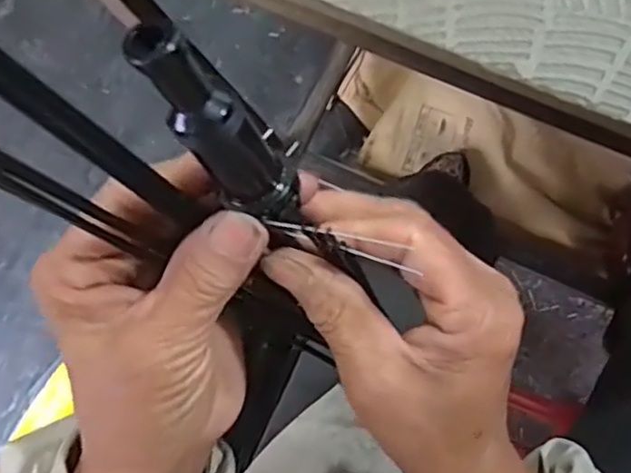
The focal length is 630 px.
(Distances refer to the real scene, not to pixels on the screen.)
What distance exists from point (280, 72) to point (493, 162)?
47.6 centimetres

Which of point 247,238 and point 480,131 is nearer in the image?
point 247,238

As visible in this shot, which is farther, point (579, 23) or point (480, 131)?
point (480, 131)

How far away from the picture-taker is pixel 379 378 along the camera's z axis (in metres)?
0.20

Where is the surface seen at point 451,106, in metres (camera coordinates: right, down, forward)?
(0.217, -0.205, 0.977)

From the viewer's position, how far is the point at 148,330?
20.8 cm

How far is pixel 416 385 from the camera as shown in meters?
0.20

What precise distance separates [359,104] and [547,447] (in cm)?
92.7

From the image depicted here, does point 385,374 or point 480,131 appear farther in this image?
point 480,131

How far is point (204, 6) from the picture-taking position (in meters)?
1.31

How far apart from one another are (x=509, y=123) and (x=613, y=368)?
0.56 metres

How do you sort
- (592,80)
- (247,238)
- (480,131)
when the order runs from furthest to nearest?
(480,131) > (592,80) > (247,238)

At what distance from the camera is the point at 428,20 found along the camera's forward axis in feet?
0.99

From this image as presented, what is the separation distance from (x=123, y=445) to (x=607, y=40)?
0.863 ft

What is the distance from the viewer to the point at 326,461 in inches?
17.01

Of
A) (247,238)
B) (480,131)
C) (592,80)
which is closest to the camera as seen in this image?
(247,238)

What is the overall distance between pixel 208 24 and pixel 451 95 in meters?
0.56

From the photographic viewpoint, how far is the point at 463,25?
29.8 centimetres

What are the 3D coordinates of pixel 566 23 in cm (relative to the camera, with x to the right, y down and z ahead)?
(12.1, -10.4, 28.8)

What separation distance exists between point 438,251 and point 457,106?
826mm

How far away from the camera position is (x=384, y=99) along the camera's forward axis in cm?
112.5

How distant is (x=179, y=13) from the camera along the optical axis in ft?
4.24

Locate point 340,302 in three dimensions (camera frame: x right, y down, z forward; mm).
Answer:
(9, 21, 209)
